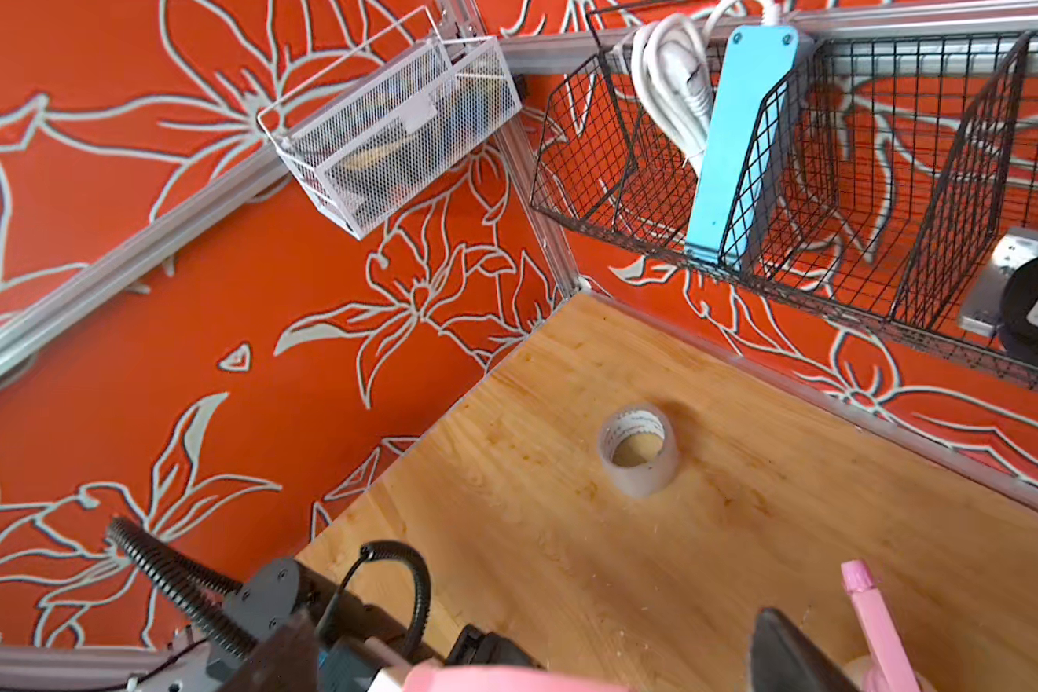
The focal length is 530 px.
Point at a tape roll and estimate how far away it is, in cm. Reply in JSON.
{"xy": [638, 479], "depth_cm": 60.9}
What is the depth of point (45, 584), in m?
0.641
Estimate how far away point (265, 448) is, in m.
0.753
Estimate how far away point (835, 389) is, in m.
0.622
